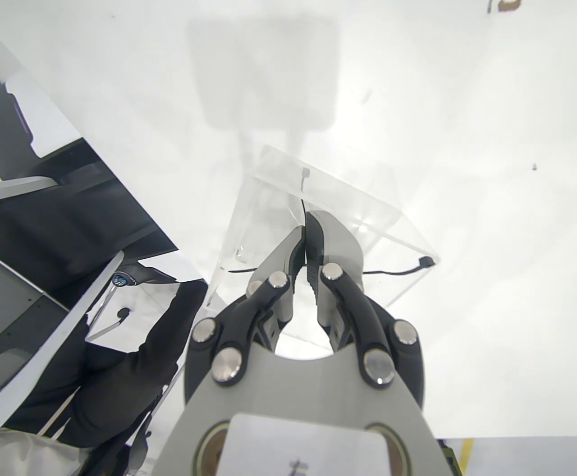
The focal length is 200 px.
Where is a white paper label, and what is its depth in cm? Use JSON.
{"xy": [259, 445], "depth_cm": 4.4}
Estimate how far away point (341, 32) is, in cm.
8.7
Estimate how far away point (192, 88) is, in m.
0.10
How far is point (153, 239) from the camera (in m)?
0.53
